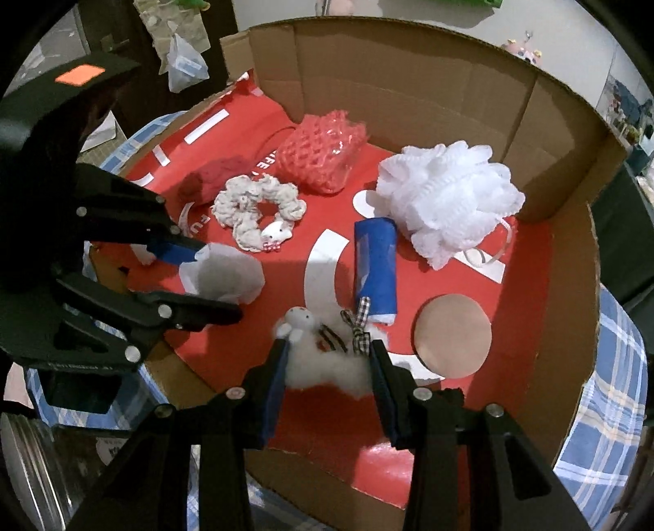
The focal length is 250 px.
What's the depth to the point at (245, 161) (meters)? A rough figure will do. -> 0.20
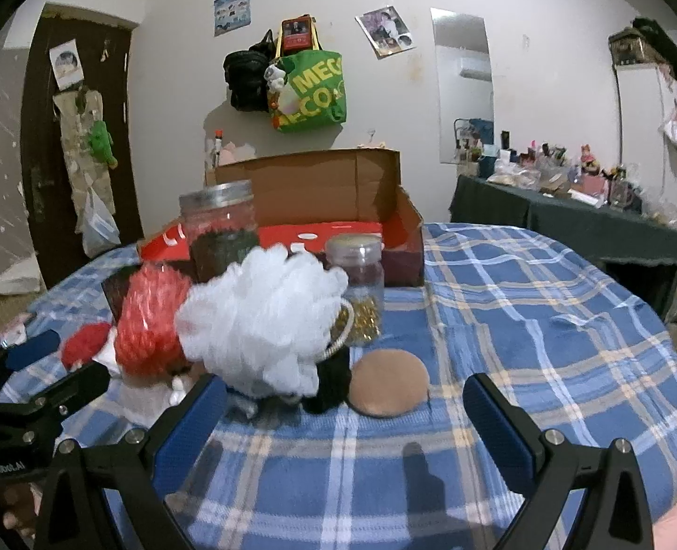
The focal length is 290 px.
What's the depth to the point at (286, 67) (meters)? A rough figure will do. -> 0.99
